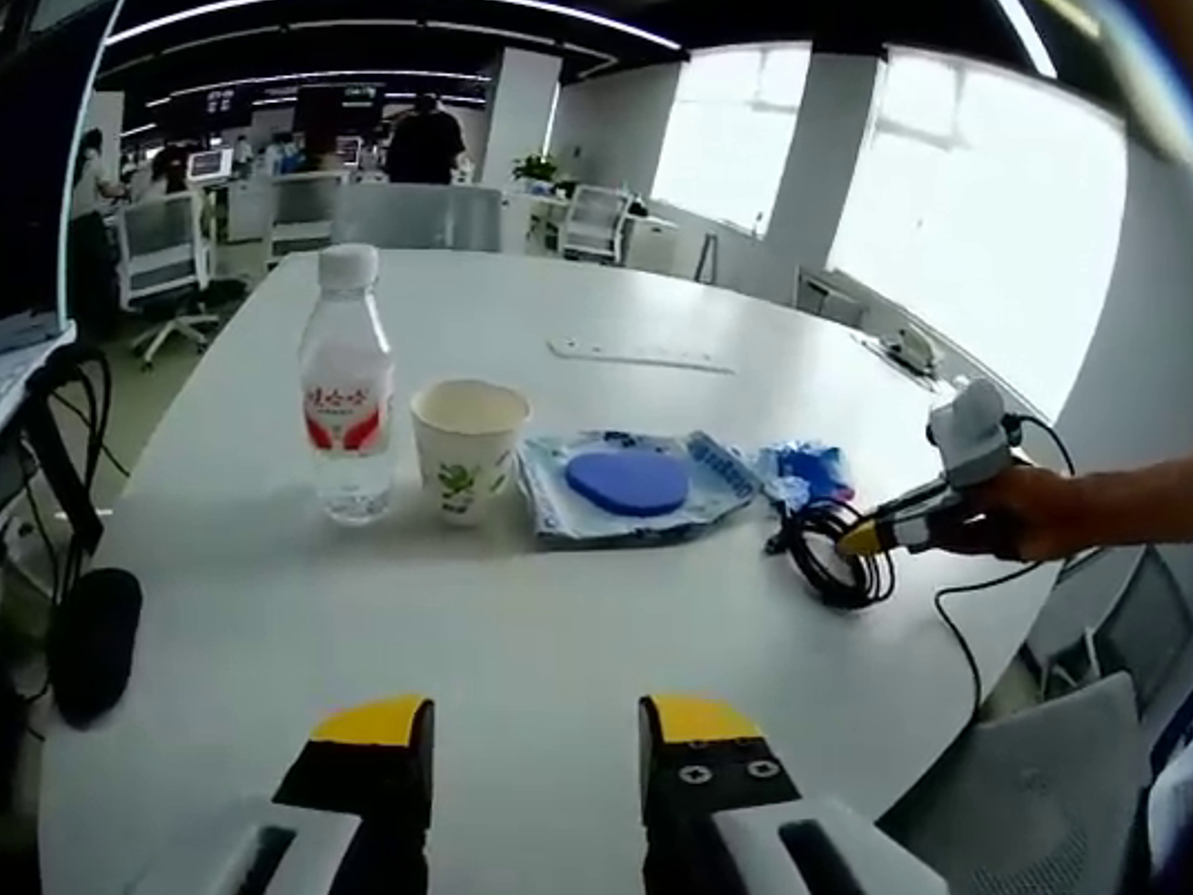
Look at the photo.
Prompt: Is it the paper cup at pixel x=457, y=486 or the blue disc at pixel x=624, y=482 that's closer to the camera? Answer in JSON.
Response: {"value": "paper cup"}

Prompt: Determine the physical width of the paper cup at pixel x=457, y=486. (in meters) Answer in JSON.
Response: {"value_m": 0.057}

